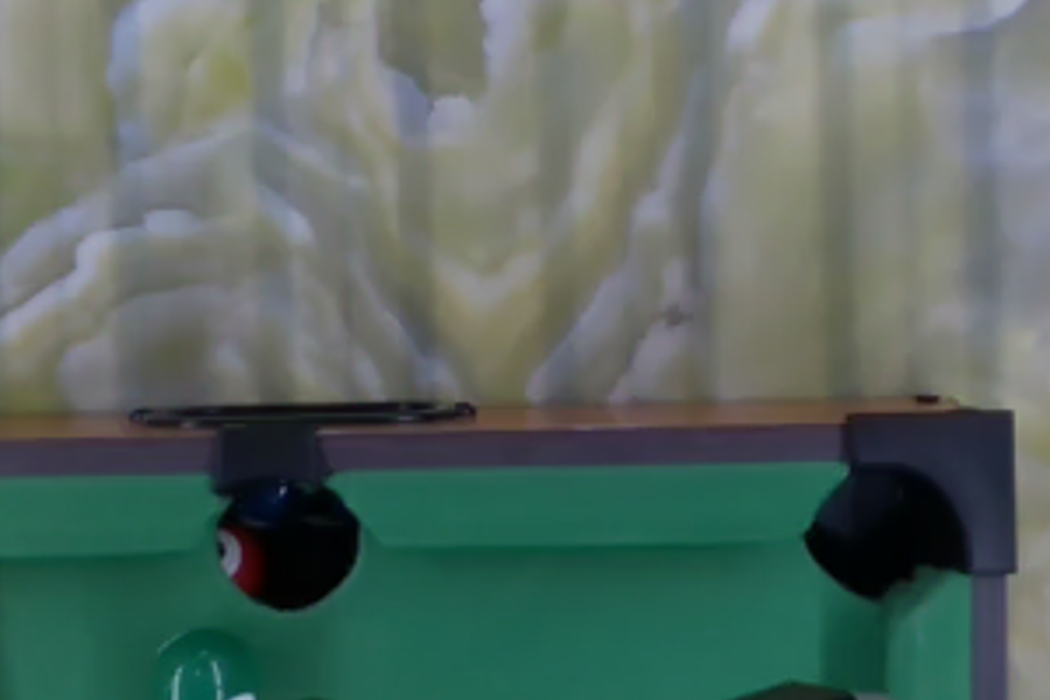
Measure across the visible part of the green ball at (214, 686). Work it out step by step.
Real size: about 2.3 cm
Edge pixels: (155, 686), (257, 686)
Apparent size = 257 - 155 = 102 px
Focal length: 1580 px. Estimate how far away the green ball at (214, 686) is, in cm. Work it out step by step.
Distance from the camera = focal length * real size / apparent size = 1580 * 2.3 / 102 = 35.6 cm
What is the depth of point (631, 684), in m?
0.39
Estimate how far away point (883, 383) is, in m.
0.45
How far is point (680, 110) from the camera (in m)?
0.45
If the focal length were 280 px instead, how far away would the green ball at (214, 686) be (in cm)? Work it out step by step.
Distance from the camera = focal length * real size / apparent size = 280 * 2.3 / 102 = 6.3 cm
